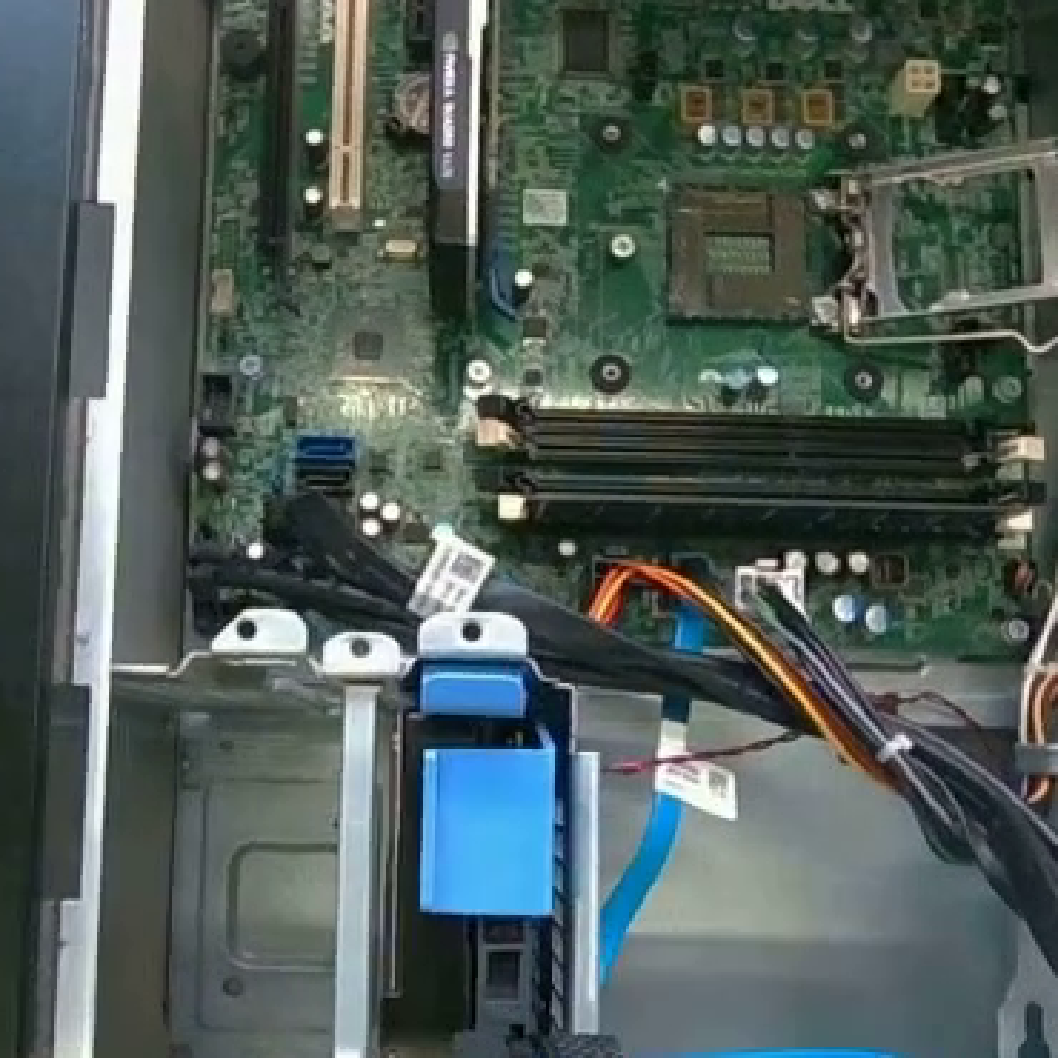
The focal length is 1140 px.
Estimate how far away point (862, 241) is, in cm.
33.7
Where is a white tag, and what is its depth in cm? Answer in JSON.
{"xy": [701, 784], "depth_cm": 28.0}
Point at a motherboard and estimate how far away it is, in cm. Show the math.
Position in the image: (619, 250)
Edges: (208, 260), (1028, 307)
Size in pixels = sqrt((1028 - 208)^2 + (307 - 260)^2) = 821 px
Real size: about 23.9 cm
Distance from the camera = focal length * real size / size in pixels = 1140 * 23.9 / 821 = 33.2 cm
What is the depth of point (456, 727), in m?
0.18
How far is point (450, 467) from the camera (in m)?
0.33
